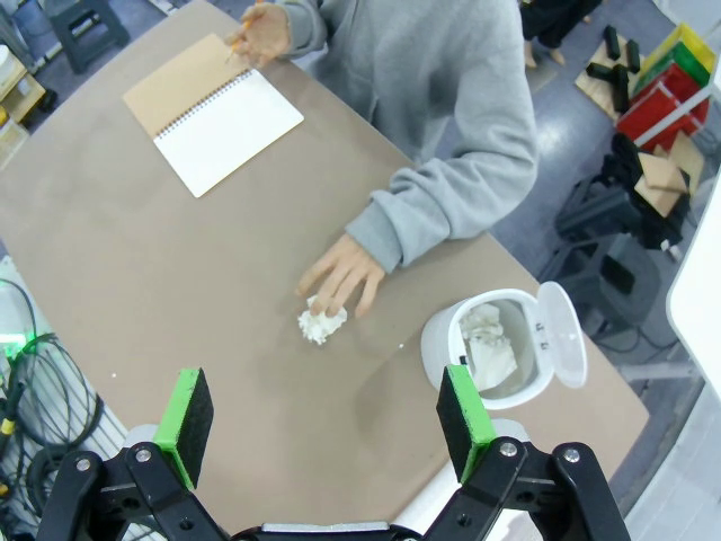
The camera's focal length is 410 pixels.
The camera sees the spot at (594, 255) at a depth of 123.4 cm.
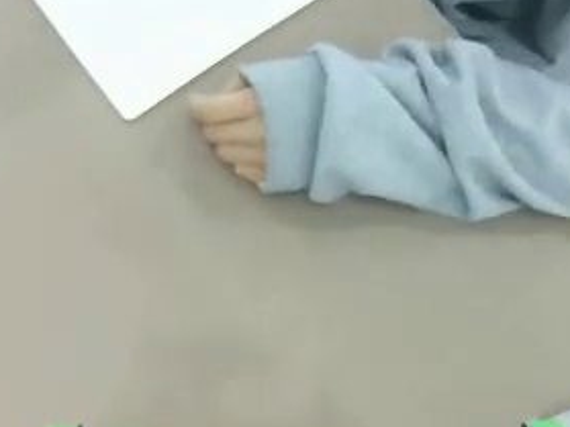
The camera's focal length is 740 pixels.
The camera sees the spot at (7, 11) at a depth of 55.6 cm.
